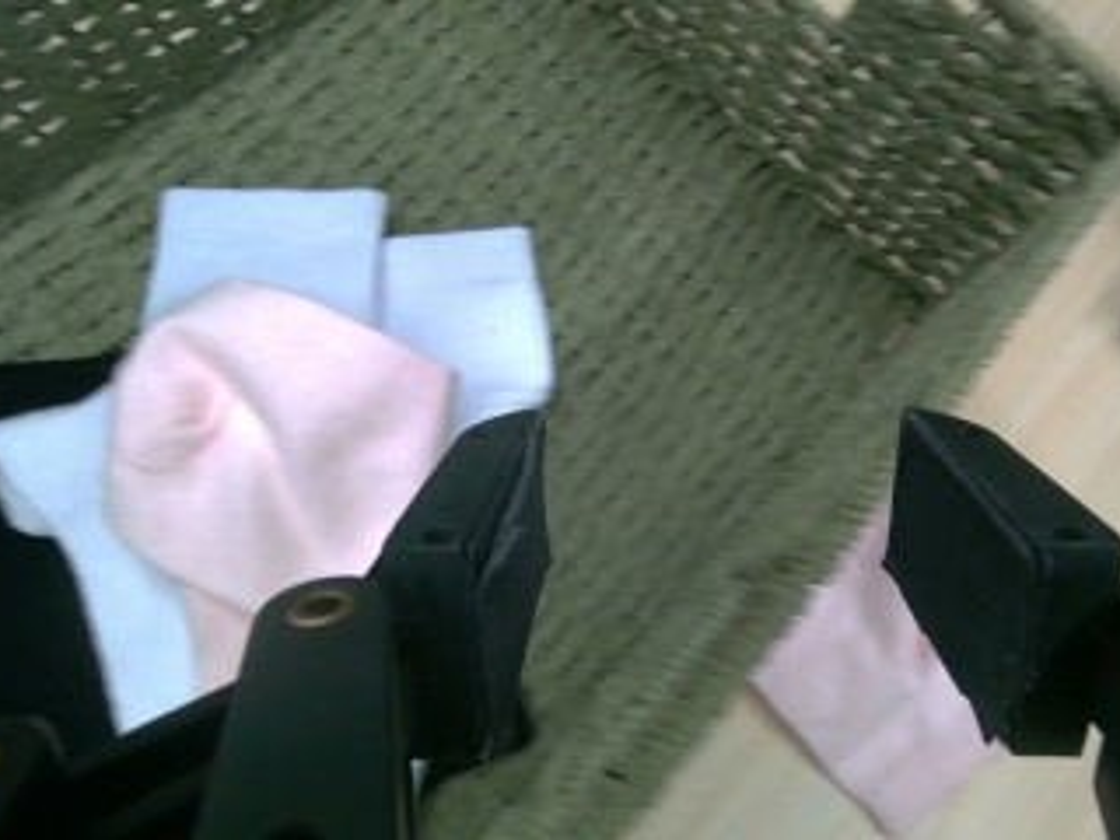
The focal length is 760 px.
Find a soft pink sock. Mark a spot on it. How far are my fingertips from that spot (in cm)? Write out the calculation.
Where the fingertips would meet: at (712, 470), depth: about 11.4 cm
Soft pink sock: at (285, 414), depth: about 19.6 cm
Forward = object depth - fingertip depth = 19.6 - 11.4 = 8.2 cm
Right of the fingertips: about -10.4 cm
Down from the fingertips: about -0.9 cm
Total distance = sqrt(forward^2 + right^2 + down^2) = sqrt(8.2^2 + (-10.4)^2 + (-0.9)^2) = 13.3 cm
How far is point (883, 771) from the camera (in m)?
0.25
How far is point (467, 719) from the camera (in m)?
0.07
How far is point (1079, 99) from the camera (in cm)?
19.5
